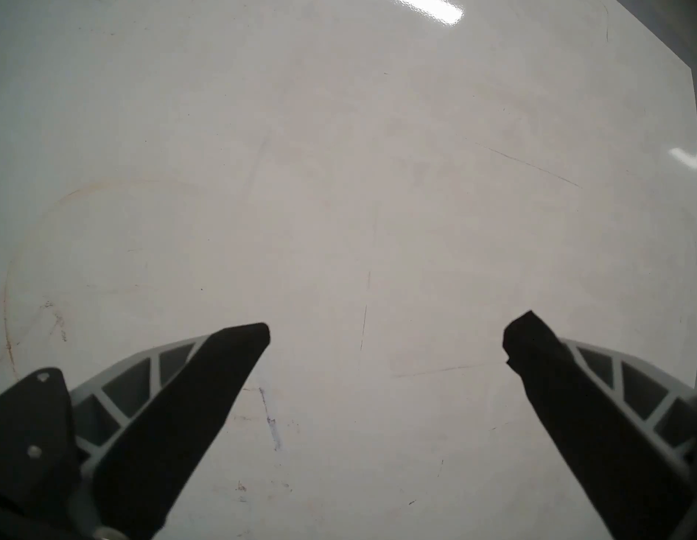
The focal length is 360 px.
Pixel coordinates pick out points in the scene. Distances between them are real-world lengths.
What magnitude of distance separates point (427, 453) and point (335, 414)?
0.080 m

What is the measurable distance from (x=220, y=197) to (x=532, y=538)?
1.298 feet

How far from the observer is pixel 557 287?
0.302 meters

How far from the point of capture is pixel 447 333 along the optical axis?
0.268 m

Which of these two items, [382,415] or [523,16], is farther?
[523,16]

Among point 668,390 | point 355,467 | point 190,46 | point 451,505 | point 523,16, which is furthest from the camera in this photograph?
point 523,16

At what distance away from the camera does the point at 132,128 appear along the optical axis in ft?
0.670

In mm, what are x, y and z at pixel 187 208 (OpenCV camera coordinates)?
(-97, -36, 215)

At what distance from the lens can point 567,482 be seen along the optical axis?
309 mm

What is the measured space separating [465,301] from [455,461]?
125mm

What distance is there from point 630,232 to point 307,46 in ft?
1.204

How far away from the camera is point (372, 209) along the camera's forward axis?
9.83 inches

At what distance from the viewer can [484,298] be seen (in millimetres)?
278

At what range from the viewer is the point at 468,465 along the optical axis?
0.899ft

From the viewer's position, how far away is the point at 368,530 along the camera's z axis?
0.817ft

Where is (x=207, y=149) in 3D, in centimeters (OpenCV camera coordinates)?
(-8.8, -7.4, 21.8)

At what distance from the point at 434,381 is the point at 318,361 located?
0.296 ft

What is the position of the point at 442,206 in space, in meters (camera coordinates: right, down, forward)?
(0.072, -0.048, 0.266)

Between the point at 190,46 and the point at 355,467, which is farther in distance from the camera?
the point at 355,467

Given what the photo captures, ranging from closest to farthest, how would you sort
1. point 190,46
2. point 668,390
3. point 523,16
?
1. point 668,390
2. point 190,46
3. point 523,16

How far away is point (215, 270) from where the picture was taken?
220 mm

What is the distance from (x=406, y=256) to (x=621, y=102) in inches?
13.02

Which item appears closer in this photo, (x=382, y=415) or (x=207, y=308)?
(x=207, y=308)
